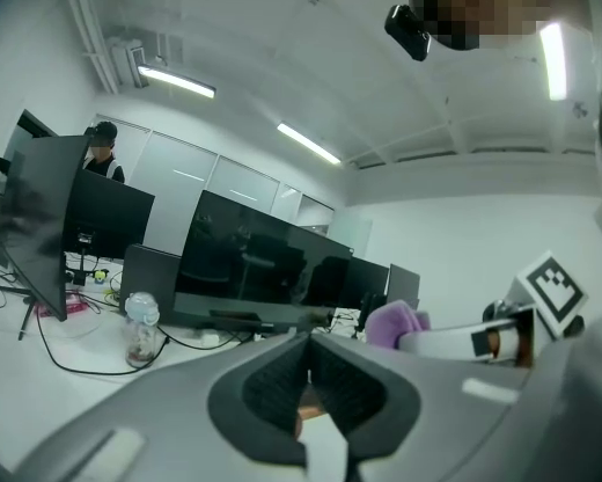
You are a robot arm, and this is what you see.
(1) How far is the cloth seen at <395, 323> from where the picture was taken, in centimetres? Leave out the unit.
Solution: 14.7
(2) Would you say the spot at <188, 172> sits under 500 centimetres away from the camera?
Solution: Yes.
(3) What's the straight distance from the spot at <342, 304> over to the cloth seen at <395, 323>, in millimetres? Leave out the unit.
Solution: 1074
